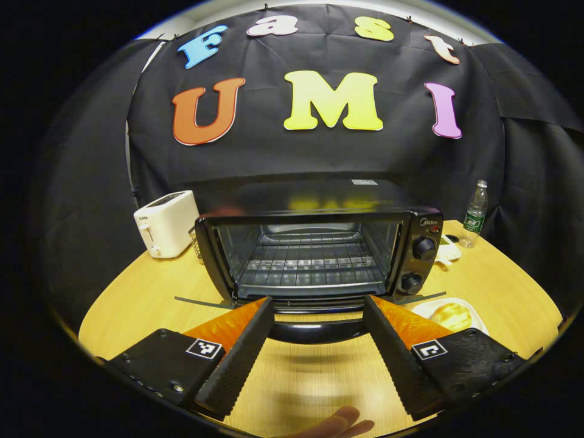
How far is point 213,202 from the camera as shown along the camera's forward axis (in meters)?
0.644

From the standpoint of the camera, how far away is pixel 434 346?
0.052m

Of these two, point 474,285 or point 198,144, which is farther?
point 198,144

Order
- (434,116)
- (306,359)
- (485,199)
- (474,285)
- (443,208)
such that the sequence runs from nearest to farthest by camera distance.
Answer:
1. (306,359)
2. (474,285)
3. (485,199)
4. (434,116)
5. (443,208)

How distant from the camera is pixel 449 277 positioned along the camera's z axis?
0.294m

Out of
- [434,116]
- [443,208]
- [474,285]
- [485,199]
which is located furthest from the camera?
[443,208]

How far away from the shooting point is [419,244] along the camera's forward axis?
209 millimetres

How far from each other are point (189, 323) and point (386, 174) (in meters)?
0.695

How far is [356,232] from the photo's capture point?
1.409 feet

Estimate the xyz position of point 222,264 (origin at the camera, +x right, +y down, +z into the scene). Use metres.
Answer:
(-0.104, 0.074, 0.265)

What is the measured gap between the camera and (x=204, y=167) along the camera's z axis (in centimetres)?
60.4

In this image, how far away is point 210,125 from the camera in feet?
1.833

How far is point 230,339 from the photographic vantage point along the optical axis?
8.5 cm

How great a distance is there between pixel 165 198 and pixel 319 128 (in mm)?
537

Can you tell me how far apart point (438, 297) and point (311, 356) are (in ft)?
0.842

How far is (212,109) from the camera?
0.540m

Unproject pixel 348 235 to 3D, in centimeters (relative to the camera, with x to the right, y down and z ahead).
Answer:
(12.8, 4.4, 43.1)

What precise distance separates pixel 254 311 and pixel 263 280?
196mm

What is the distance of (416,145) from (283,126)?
45.2cm

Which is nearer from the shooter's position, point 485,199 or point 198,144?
point 485,199

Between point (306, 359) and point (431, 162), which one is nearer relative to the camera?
point (306, 359)

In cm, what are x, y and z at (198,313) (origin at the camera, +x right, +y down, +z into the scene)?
(-18.2, 19.3, 28.9)

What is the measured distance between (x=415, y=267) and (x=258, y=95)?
0.688 meters
